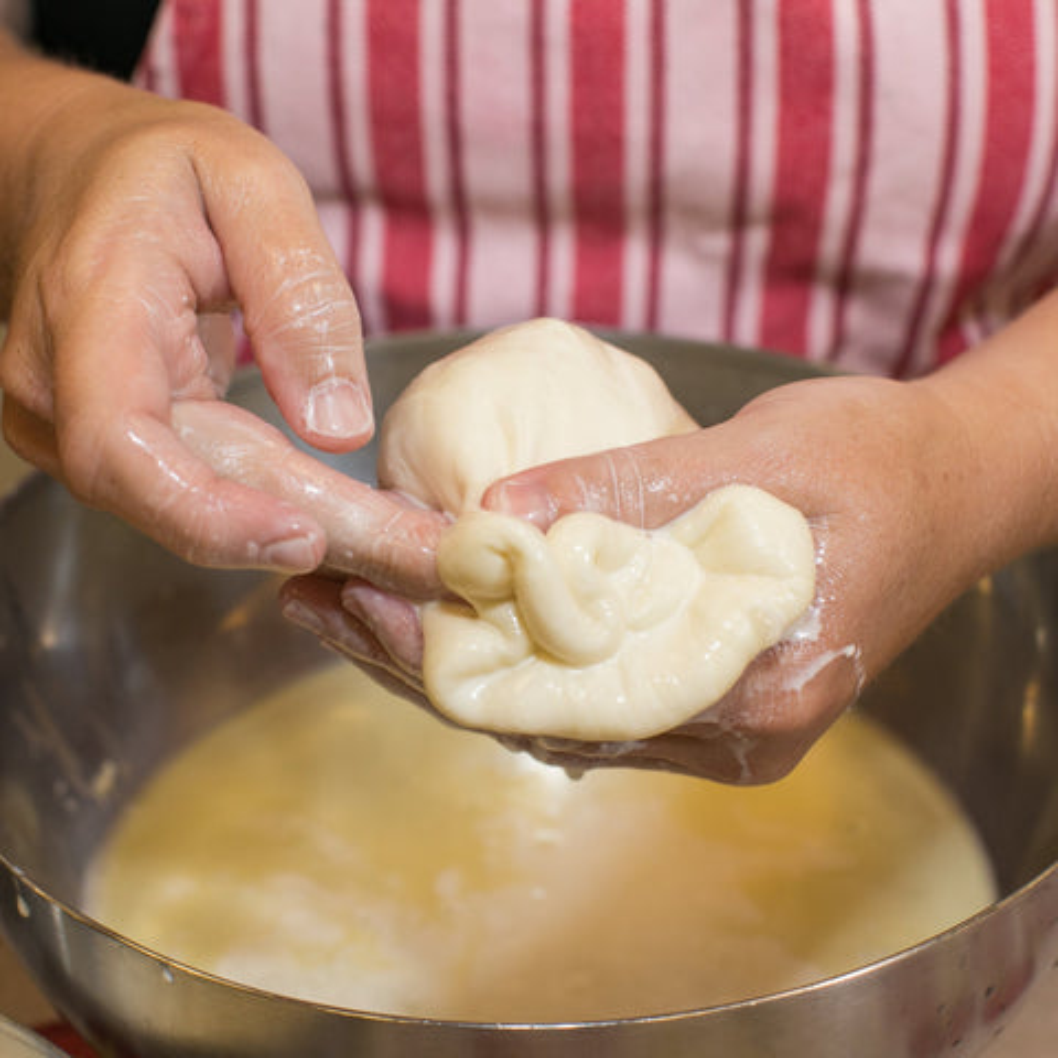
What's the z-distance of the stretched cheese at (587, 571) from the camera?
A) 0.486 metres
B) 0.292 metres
A

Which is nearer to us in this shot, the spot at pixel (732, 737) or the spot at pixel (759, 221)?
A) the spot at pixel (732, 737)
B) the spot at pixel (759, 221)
A

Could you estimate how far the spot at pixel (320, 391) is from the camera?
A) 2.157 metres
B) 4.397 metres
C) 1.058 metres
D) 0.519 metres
D

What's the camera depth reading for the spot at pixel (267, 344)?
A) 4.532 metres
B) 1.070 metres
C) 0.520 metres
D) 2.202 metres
C

